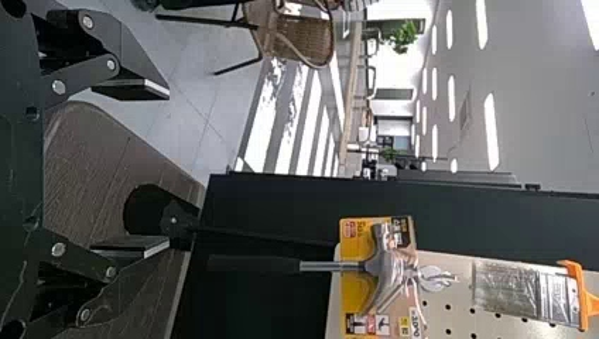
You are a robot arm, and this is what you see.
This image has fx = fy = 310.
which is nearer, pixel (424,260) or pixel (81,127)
pixel (81,127)
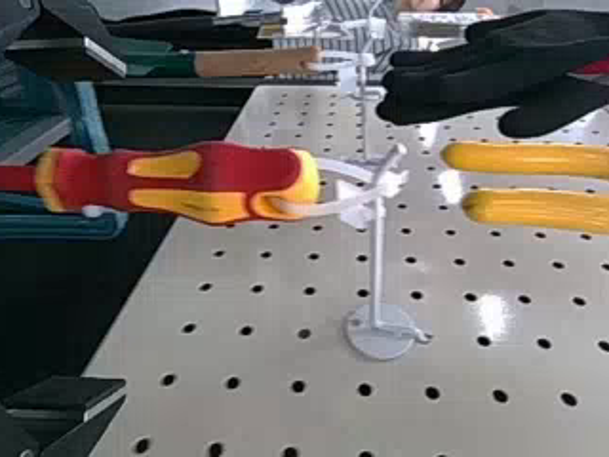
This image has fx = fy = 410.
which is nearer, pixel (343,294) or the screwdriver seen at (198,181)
the screwdriver seen at (198,181)
